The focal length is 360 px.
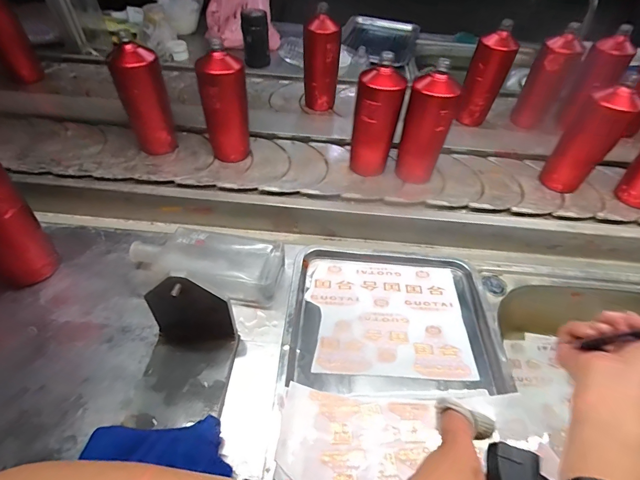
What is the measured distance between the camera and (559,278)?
22.95 inches

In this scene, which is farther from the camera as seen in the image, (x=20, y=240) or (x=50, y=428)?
(x=20, y=240)

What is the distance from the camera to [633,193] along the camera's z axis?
675mm

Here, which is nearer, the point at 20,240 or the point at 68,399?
the point at 68,399

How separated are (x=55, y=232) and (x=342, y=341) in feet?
1.653

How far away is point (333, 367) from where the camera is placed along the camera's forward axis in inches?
17.85

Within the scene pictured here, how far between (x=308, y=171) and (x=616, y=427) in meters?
0.575

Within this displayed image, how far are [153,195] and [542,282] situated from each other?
2.233 feet

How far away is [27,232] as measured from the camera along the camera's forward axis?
483 mm

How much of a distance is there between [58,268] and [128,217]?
6.78 inches

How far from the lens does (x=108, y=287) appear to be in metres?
0.528

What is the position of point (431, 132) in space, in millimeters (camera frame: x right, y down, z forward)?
(195, -188, 626)

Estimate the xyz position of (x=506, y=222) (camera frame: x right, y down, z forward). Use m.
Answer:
(0.328, -0.030, 0.626)

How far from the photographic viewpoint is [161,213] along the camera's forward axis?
0.668 m

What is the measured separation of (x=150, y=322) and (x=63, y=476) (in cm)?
29.7

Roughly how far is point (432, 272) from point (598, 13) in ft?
5.044

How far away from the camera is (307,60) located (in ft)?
2.673

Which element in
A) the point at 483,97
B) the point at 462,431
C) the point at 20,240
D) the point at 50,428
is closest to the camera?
the point at 462,431

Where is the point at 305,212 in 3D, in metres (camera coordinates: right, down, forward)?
(-0.026, -0.048, 0.617)

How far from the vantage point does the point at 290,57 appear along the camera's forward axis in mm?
1181

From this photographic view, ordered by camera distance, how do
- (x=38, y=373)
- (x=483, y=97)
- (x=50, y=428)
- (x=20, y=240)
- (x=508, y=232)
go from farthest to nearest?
(x=483, y=97), (x=508, y=232), (x=20, y=240), (x=38, y=373), (x=50, y=428)

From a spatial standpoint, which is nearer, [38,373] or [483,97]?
[38,373]

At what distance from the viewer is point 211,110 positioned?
2.085ft
